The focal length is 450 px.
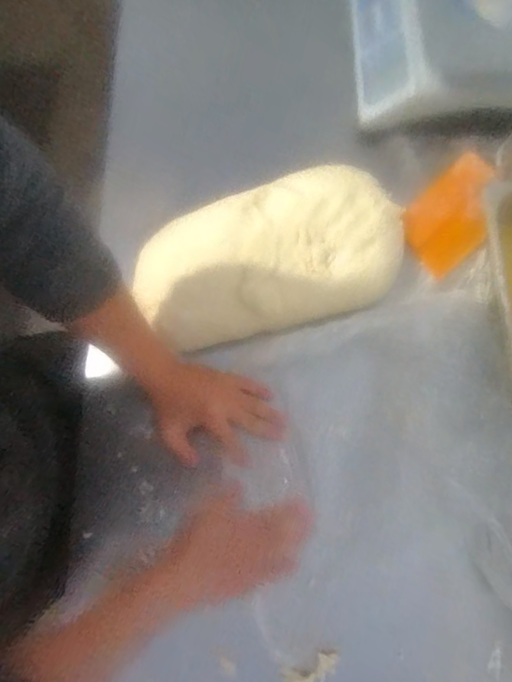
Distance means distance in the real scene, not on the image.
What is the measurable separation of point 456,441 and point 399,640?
252 millimetres

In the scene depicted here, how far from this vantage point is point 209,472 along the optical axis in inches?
23.14

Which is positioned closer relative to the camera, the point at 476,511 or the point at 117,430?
the point at 476,511

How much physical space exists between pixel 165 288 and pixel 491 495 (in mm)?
493

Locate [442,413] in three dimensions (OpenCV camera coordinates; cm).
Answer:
(24.2, 9.4, 55.9)

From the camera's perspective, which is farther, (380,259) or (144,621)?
(380,259)

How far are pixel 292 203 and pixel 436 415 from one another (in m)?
0.340

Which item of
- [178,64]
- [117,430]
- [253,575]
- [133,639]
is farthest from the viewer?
[178,64]

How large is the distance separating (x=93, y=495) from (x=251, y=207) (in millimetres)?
434

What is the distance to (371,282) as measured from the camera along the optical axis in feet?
1.959

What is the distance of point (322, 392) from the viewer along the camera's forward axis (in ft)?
1.974

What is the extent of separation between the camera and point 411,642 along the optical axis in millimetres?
528

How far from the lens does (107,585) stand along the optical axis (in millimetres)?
542

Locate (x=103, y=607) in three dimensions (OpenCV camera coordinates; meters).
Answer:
(-0.173, 0.306, 0.525)

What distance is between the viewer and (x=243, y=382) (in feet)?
2.013

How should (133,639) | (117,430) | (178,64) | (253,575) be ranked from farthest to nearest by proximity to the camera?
(178,64)
(117,430)
(253,575)
(133,639)

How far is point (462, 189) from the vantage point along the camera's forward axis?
0.650 meters

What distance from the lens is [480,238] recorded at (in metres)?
0.647

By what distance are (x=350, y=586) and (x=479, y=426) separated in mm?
259

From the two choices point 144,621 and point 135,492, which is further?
point 135,492

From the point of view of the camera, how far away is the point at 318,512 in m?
0.571

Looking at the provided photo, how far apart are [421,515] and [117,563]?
14.93 inches

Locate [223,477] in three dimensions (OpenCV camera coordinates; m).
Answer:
(-0.041, 0.179, 0.588)
